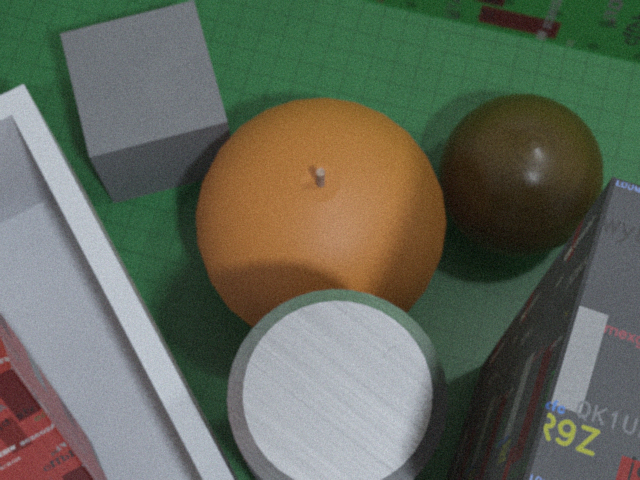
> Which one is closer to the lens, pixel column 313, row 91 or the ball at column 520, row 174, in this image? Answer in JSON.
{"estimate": "ball at column 520, row 174"}
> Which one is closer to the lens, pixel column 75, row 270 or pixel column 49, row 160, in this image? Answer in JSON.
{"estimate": "pixel column 49, row 160"}
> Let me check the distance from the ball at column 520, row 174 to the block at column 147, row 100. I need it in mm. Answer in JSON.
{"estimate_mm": 127}
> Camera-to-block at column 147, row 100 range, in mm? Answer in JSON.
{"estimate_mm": 389}
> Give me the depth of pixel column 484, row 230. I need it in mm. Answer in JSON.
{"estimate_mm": 387}
